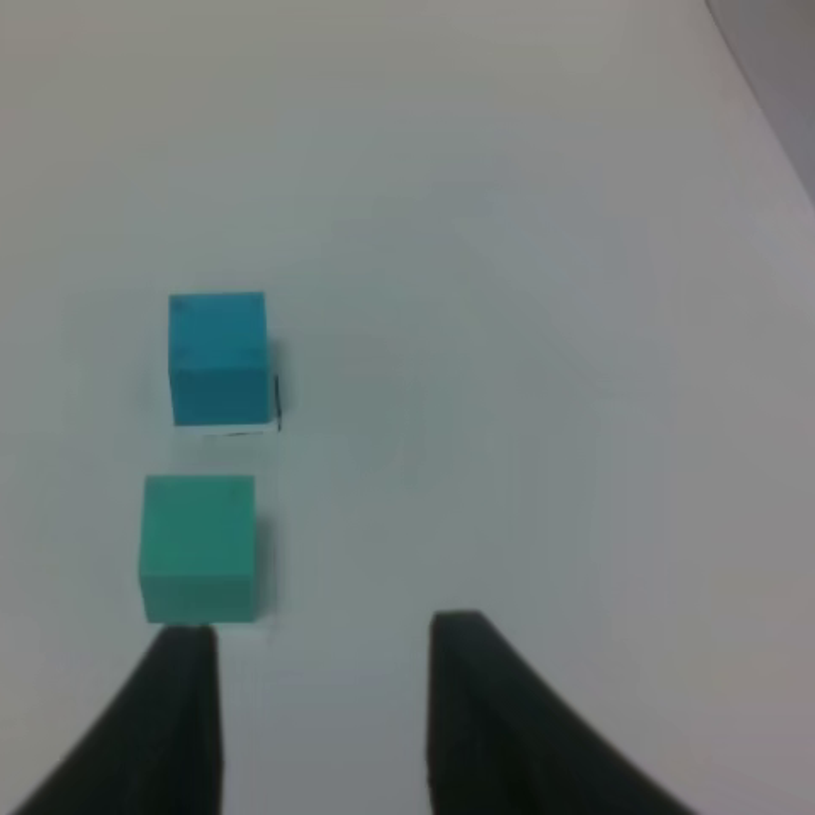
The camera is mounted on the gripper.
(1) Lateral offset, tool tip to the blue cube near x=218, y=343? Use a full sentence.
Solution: To be in line with the blue cube near x=218, y=343, the fingertips should slide 0.7 inches left.
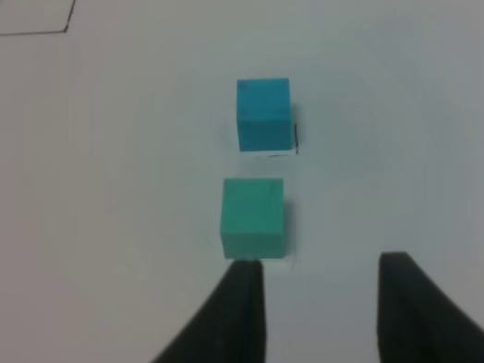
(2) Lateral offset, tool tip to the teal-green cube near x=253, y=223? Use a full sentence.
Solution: To be in line with the teal-green cube near x=253, y=223, the fingertips should slide 1.0 inches left.
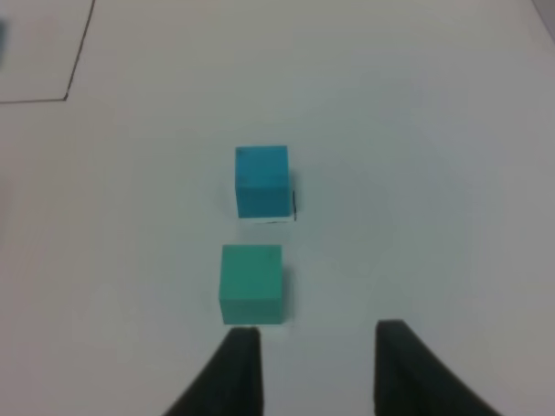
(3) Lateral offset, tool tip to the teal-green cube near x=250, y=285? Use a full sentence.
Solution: To be in line with the teal-green cube near x=250, y=285, the fingertips should slide 1.0 inches left.
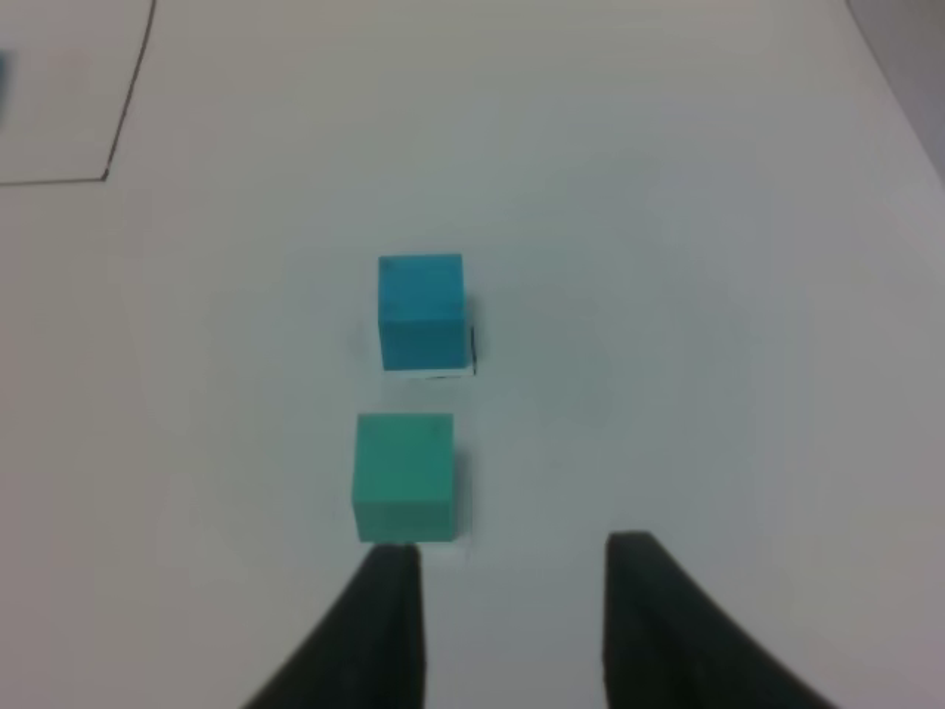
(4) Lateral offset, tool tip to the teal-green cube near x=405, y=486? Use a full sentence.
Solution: To be in line with the teal-green cube near x=405, y=486, the fingertips should slide 1.0 inches left.
